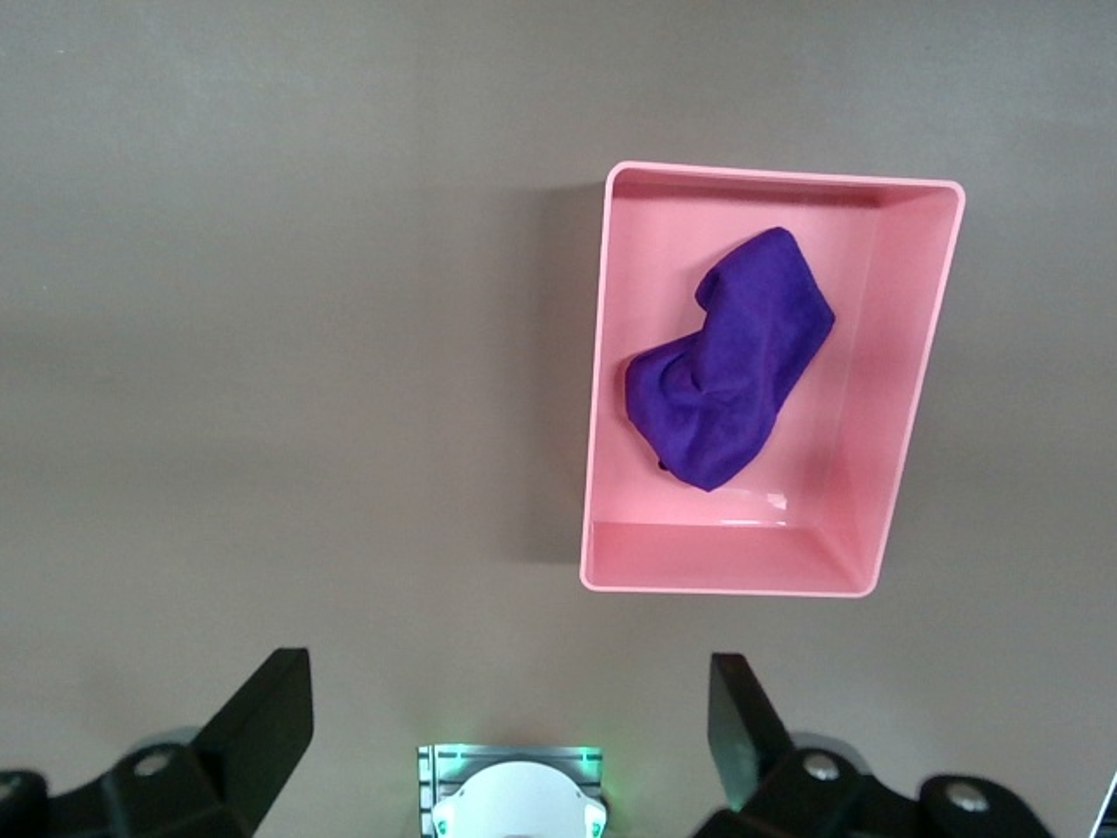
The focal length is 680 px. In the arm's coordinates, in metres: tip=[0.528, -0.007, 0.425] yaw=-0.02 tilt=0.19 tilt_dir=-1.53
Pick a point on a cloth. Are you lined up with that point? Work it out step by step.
Cloth: pixel (707, 391)
Spot straight below the gripper: (538, 341)
Error right in the image ≈ 0.137 m
Error up in the image ≈ -0.035 m
Image right, in the arm's axes = (cos(yaw), sin(yaw)) = (cos(-0.02), sin(-0.02)) = (1.000, -0.020)
Image up, in the arm's axes = (-sin(yaw), cos(yaw)) = (0.020, 1.000)
Move = error right * image right + error up * image up = 0.137 * (1.000, -0.020) + (-0.035) * (0.020, 1.000) = (0.136, -0.038) m
Target = tip + move = (0.528, -0.007) + (0.136, -0.038) = (0.664, -0.045) m
Distance to move = sqrt(0.136^2 + (-0.038)^2) = 0.141 m
Lined up (within 0.02 m)? 0.141 >= 0.02, so no
